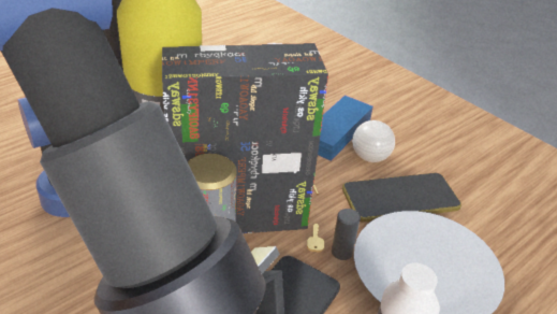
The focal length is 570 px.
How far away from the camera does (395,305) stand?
0.50m

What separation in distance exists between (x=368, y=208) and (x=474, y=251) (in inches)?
5.14

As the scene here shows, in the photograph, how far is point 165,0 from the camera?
1.822ft

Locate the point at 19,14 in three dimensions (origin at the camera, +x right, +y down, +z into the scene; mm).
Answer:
(-102, -56, 220)

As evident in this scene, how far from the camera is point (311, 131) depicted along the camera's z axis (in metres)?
0.59

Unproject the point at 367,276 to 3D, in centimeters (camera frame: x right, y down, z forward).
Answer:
(9.5, 12.8, 61.4)

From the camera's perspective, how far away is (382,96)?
0.92m

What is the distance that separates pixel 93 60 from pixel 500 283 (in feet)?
1.72

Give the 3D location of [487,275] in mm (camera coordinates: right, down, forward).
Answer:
(228, 129, 630)

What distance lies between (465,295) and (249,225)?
0.25 metres

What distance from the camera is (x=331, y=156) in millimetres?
781

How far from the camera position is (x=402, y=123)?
0.87 metres

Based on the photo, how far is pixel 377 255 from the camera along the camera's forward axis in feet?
2.13

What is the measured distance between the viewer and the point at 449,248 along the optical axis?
667mm

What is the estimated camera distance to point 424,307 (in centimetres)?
49.3
